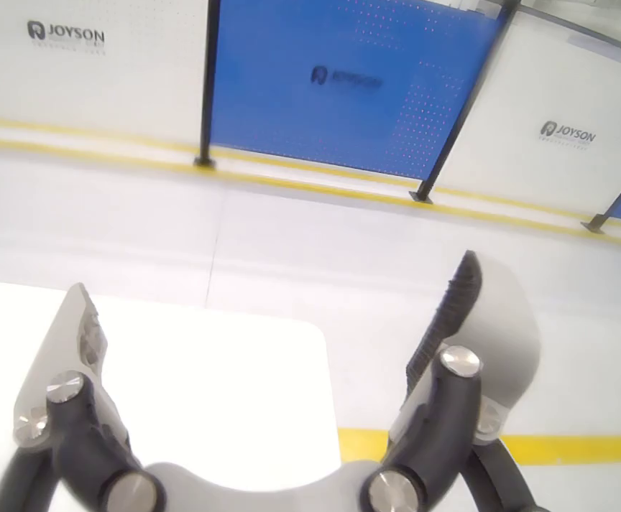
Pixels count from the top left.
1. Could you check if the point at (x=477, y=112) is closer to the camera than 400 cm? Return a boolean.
true
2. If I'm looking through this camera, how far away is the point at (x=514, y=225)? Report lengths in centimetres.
234.5 cm
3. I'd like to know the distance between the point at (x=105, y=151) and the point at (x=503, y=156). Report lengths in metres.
2.489 m
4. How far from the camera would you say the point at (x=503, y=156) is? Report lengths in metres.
2.357 m
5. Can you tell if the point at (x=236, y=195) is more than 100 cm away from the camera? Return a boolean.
true
